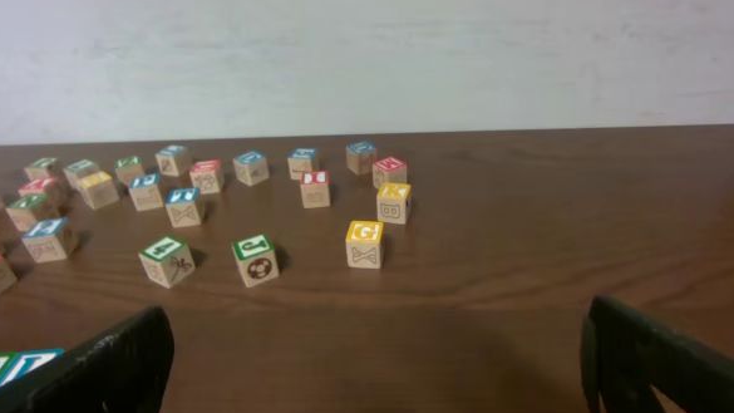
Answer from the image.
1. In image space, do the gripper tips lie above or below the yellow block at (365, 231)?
Below.
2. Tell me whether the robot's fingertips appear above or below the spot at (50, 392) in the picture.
Above.
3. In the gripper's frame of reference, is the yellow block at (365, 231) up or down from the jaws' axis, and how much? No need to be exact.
11 cm down.
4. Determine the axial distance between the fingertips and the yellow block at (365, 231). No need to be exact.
24 cm.
